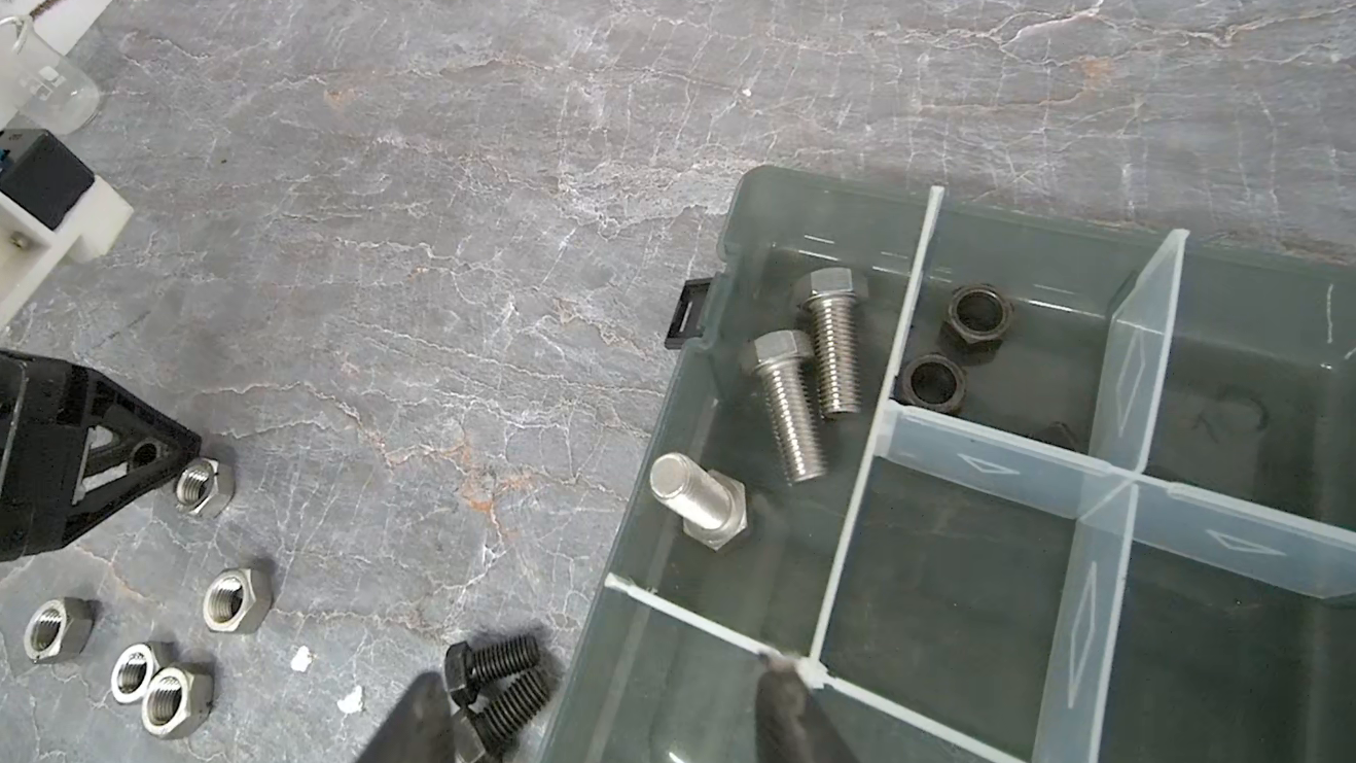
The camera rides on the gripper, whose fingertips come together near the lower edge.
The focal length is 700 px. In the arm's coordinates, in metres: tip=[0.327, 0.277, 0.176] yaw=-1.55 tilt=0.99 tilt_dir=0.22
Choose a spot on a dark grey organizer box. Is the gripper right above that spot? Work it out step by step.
Dark grey organizer box: pixel (1202, 602)
Where the gripper would land: (736, 724)
Gap right in the picture ≈ 0.141 m
Gap up in the picture ≈ 0.030 m
Picture right, in the arm's axes = (cos(yaw), sin(yaw)) = (cos(-1.55), sin(-1.55)) = (0.021, -1.000)
Picture up, in the arm's axes = (-sin(yaw), cos(yaw)) = (1.000, 0.021)
Move = gap right * picture right + gap up * picture up = 0.141 * (0.021, -1.000) + 0.030 * (1.000, 0.021) = (0.033, -0.140) m
New position = tip + move = (0.327, 0.277) + (0.033, -0.140) = (0.360, 0.137) m
Length of the move = sqrt(0.033^2 + (-0.140)^2) = 0.144 m
Lined up (within 0.02 m)? 0.144 >= 0.02, so no
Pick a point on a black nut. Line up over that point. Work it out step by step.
Black nut: pixel (934, 379)
Where the gripper would land: (736, 724)
Gap right in the picture ≈ 0.081 m
Gap up in the picture ≈ 0.102 m
Picture right, in the arm's axes = (cos(yaw), sin(yaw)) = (cos(-1.55), sin(-1.55)) = (0.021, -1.000)
Picture up, in the arm's axes = (-sin(yaw), cos(yaw)) = (1.000, 0.021)
Move = gap right * picture right + gap up * picture up = 0.081 * (0.021, -1.000) + 0.102 * (1.000, 0.021) = (0.104, -0.079) m
New position = tip + move = (0.327, 0.277) + (0.104, -0.079) = (0.431, 0.198) m
Length of the move = sqrt(0.104^2 + (-0.079)^2) = 0.131 m
Lined up already (within 0.02 m)? 0.131 >= 0.02, so no
